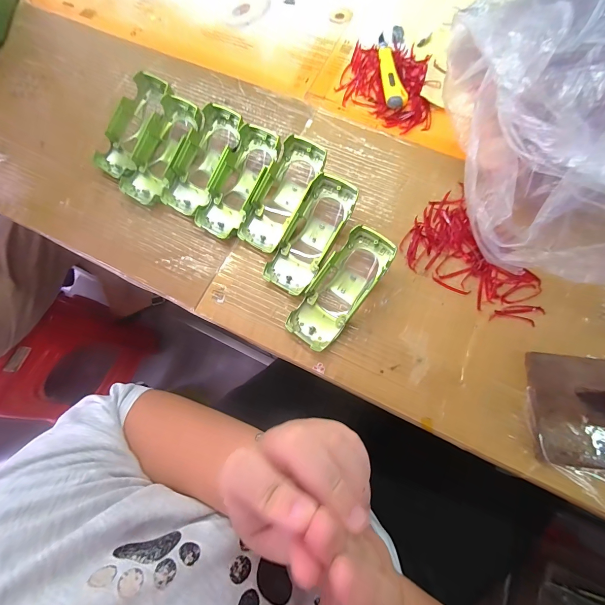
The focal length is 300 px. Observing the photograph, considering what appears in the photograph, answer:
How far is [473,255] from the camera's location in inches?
13.31

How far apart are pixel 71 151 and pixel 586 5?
0.572 m

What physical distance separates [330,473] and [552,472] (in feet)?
0.865

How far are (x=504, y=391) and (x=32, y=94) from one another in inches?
28.06

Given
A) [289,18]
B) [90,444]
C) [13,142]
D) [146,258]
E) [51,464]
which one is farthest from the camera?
[289,18]

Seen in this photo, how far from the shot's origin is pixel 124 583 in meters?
0.169

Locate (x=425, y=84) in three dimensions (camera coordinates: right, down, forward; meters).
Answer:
(0.162, -0.287, 0.398)

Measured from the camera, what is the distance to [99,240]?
380 mm

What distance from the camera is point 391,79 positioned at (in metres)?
0.391

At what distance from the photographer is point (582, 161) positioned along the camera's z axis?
0.225 metres

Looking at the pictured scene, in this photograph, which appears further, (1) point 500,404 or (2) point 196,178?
(2) point 196,178

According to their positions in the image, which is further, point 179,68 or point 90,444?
point 179,68

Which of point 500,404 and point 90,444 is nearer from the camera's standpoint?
point 90,444

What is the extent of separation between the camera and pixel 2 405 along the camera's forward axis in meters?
0.737

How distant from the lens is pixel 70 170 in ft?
1.295

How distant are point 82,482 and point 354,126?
18.25 inches

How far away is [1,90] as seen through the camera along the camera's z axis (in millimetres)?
438

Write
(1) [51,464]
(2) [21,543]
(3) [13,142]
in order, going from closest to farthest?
(2) [21,543]
(1) [51,464]
(3) [13,142]

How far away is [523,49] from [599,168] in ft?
0.377

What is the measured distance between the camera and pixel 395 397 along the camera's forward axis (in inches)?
11.98

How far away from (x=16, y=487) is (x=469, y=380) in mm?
375

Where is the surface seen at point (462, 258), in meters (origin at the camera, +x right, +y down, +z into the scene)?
(0.180, -0.049, 0.340)

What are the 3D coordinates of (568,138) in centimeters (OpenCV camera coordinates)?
(20.2, -12.5, 23.0)
